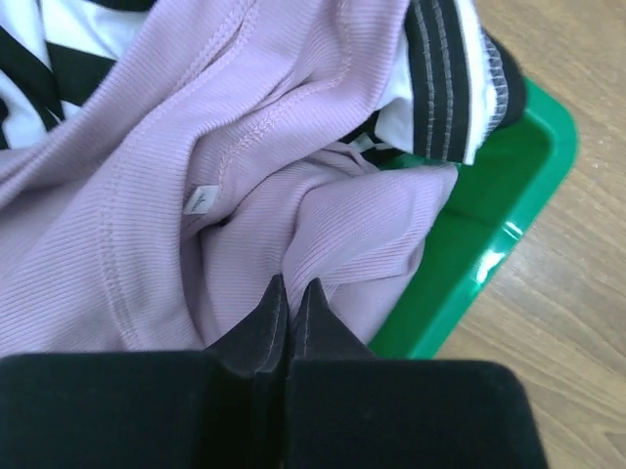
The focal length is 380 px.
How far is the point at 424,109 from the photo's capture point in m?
0.128

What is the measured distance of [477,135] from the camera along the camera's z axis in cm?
13.7

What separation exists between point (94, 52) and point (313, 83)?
0.255 ft

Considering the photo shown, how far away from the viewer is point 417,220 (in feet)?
0.497

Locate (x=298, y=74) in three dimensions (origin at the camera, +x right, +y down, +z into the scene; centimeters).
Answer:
(-0.6, -5.5, 12.8)

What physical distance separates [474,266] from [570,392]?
0.156 meters

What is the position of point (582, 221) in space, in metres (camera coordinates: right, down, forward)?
(0.153, -0.010, 0.217)

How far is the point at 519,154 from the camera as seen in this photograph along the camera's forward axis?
0.157m

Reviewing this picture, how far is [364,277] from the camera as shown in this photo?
0.152m

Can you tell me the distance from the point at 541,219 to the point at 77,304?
0.225 m

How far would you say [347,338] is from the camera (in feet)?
0.285

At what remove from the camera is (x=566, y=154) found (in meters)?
0.145

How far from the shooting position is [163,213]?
11.9 cm

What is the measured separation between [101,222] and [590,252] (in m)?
0.249

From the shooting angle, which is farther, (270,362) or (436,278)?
(436,278)

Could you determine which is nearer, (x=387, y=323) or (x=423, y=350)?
(x=423, y=350)
